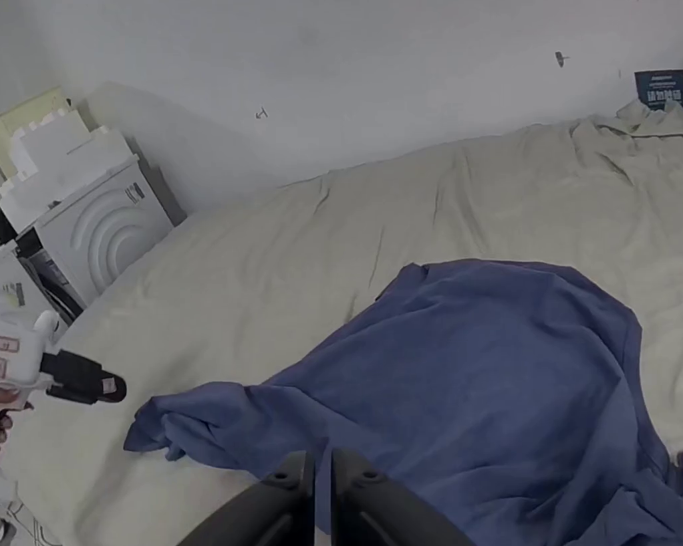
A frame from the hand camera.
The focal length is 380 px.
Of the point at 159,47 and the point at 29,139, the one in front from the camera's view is the point at 29,139.
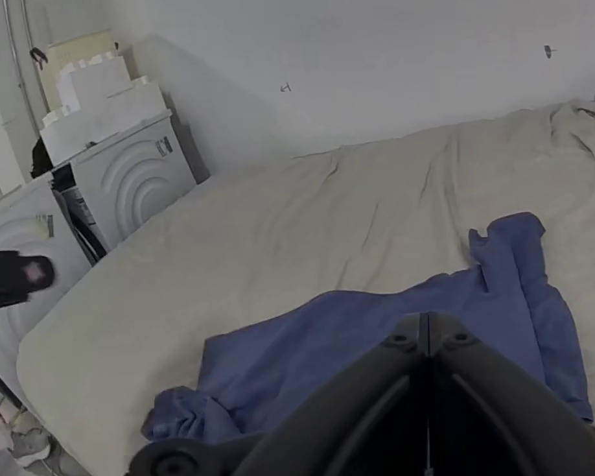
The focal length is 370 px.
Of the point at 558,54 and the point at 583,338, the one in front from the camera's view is the point at 583,338.
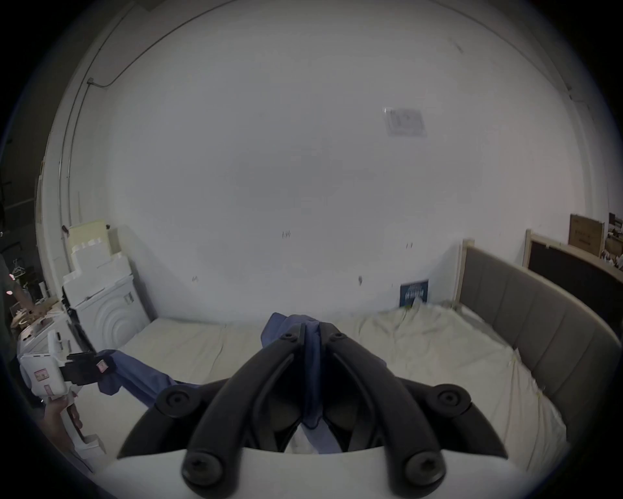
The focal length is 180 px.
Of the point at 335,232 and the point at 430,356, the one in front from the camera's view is the point at 430,356.
